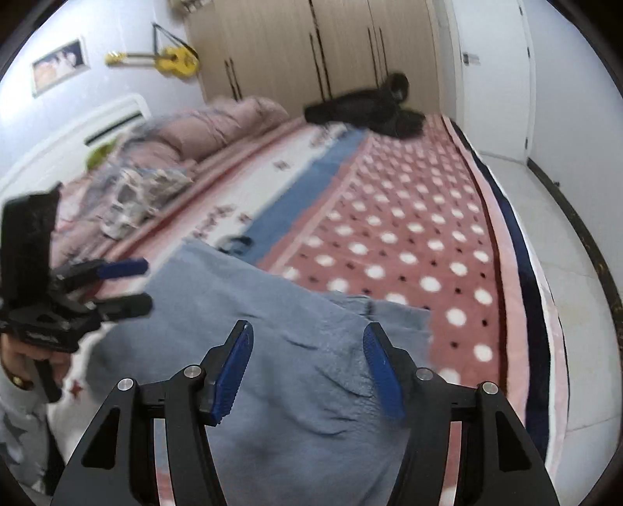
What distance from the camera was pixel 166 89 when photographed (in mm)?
1451

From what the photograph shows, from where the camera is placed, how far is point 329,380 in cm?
13.1

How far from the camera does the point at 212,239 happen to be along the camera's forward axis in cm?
36.7

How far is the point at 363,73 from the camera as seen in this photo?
4.248 feet

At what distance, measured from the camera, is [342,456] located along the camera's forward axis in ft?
0.335

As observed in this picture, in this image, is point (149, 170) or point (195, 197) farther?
point (149, 170)

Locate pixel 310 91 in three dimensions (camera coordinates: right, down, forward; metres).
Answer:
(0.035, -1.357, 1.517)

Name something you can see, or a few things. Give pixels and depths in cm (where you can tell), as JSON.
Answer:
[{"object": "white floor", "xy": [546, 217]}, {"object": "pants", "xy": [218, 287]}, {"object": "crumpled patterned cloth", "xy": [144, 195], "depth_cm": 51.4}, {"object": "black garment", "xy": [374, 105], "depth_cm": 60.4}]

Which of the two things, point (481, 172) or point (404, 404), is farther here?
point (481, 172)

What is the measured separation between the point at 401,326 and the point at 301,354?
6.9 centimetres

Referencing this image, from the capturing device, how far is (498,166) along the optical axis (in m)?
1.493

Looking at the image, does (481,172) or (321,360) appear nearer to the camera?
(321,360)

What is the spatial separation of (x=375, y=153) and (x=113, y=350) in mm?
597

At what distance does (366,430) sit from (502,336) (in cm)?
14.9

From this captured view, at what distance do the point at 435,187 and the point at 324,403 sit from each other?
379mm

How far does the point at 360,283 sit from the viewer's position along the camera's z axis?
0.235m

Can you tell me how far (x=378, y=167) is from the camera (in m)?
0.446

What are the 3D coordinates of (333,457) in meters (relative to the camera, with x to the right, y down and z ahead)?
(0.015, 0.109, 0.102)
